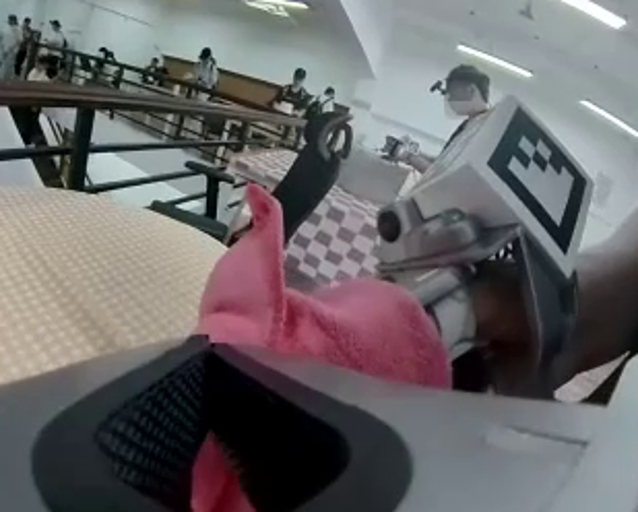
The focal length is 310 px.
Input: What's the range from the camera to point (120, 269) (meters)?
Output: Approximately 0.538 m
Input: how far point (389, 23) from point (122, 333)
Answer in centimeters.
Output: Approximately 728.9 cm
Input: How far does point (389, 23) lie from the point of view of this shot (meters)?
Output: Approximately 5.574 m
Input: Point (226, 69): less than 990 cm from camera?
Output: Yes
